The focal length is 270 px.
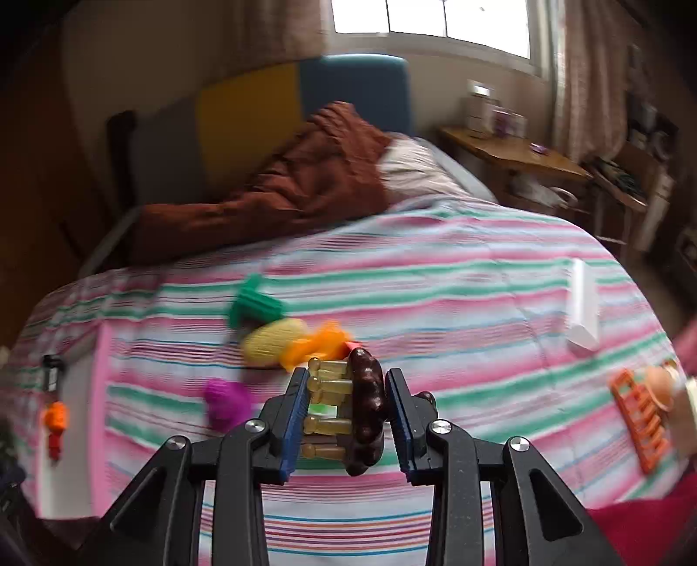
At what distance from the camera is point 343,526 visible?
15.6 centimetres

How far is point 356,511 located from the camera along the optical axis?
165 mm

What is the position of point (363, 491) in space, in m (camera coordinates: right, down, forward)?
(0.014, 0.151, 0.177)

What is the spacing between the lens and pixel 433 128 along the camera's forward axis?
0.983 m

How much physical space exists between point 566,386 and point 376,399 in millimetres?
258

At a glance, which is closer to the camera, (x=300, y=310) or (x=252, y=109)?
(x=300, y=310)

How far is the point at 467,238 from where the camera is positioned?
38.3cm

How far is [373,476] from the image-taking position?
186 mm

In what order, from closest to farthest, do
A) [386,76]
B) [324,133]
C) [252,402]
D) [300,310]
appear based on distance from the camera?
[252,402]
[300,310]
[324,133]
[386,76]

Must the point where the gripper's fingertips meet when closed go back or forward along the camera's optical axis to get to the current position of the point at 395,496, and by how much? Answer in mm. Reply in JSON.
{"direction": "forward", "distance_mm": 42}

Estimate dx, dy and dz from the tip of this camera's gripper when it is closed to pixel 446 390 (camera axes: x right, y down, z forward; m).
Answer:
(0.094, 0.045, 0.104)

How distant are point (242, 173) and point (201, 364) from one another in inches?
31.15

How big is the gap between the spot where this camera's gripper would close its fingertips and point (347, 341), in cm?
13.2

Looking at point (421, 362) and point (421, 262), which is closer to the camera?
point (421, 362)

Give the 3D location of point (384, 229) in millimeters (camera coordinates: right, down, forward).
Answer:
(60, -116, 405)

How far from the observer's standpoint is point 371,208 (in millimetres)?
451

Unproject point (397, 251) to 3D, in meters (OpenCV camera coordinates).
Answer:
(0.073, -0.075, 0.374)

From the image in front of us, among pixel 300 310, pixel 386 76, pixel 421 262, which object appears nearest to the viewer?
pixel 300 310

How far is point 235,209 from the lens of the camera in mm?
386

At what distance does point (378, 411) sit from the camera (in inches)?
3.81

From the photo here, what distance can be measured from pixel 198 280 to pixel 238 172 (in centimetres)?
63.7

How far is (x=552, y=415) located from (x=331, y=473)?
0.219 metres

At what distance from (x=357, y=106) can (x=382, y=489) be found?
0.969 meters

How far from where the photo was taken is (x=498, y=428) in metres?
0.197

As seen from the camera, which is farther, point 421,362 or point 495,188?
point 495,188

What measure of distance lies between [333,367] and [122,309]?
45.4 cm

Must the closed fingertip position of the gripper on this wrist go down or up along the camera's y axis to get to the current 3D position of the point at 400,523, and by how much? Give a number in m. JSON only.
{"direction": "down", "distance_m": 0.134}
